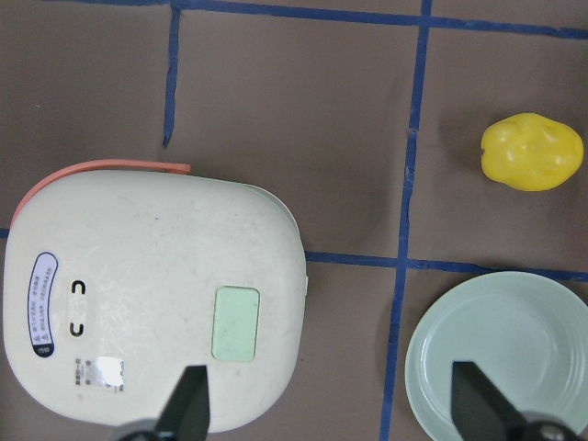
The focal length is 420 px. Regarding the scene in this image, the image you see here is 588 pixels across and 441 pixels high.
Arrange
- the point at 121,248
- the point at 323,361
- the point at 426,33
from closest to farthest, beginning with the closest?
1. the point at 121,248
2. the point at 426,33
3. the point at 323,361

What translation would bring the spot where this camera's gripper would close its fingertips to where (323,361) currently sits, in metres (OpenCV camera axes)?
(0.014, 0.090, 0.283)

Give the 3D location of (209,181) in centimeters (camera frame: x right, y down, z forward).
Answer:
(-5.5, -2.2, 26.2)

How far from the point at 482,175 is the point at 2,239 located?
19.33 inches

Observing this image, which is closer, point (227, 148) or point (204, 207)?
point (204, 207)

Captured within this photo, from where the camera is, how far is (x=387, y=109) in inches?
16.50

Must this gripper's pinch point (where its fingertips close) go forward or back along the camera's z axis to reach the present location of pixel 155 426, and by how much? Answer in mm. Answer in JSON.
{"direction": "back", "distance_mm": 47}

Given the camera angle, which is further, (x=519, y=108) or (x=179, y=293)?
(x=519, y=108)

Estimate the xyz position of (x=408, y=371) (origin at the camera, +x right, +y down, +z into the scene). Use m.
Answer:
(0.107, 0.152, 0.418)

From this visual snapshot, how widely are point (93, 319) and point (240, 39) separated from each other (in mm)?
294

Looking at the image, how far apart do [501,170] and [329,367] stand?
258 mm

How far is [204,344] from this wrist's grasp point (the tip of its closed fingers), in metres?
0.114

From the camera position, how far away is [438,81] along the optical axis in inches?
16.37

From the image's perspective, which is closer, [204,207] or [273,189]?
[204,207]

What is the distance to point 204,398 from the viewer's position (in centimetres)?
14.2

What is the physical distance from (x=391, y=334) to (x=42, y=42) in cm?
45.8

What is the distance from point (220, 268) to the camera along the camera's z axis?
0.248m

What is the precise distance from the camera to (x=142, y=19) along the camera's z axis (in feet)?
1.363

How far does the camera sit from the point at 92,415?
259 mm

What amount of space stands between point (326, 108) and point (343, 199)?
0.092 m

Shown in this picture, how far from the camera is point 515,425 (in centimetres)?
11.1

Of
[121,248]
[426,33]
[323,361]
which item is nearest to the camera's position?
[121,248]

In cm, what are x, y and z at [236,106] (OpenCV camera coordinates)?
(-6.2, -11.1, 42.1)

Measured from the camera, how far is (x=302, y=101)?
0.420m

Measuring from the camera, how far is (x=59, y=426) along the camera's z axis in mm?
451

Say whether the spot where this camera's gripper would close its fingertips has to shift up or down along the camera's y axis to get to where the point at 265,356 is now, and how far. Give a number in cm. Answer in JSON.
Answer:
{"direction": "down", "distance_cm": 2.3}

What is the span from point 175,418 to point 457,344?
380 mm
